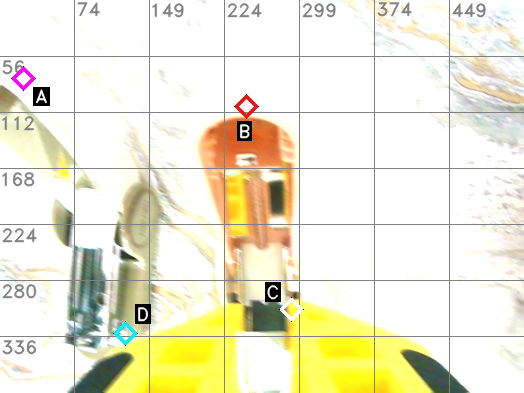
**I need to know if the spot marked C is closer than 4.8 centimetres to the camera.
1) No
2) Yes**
1) No

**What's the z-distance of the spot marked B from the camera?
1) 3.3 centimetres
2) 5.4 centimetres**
2) 5.4 centimetres

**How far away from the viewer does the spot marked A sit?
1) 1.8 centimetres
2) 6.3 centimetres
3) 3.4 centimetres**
2) 6.3 centimetres

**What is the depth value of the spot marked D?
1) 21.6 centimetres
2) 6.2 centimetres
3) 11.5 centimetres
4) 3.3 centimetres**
3) 11.5 centimetres

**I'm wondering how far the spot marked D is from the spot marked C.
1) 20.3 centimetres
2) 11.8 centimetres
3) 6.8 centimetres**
3) 6.8 centimetres

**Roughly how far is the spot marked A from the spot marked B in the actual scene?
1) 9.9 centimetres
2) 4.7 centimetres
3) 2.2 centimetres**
2) 4.7 centimetres

